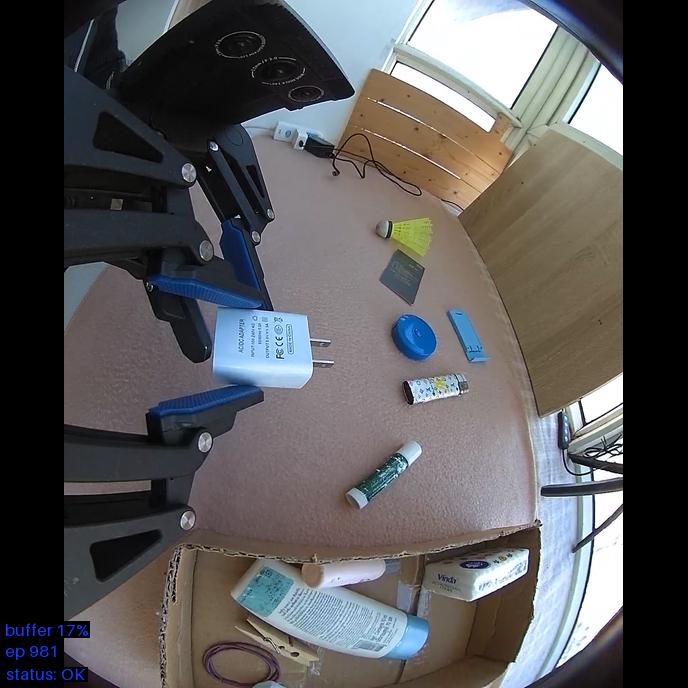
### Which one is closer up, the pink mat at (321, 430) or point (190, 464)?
Point (190, 464).

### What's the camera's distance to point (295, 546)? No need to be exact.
12 centimeters.

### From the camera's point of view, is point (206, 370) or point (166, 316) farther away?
Point (206, 370).

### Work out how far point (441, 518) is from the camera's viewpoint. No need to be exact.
18 centimeters.

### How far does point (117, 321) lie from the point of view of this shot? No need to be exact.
18 centimeters.

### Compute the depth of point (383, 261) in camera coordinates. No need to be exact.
34 centimeters.

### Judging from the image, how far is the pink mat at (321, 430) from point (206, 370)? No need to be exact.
10 centimeters.

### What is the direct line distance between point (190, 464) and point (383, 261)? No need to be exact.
33 centimeters.

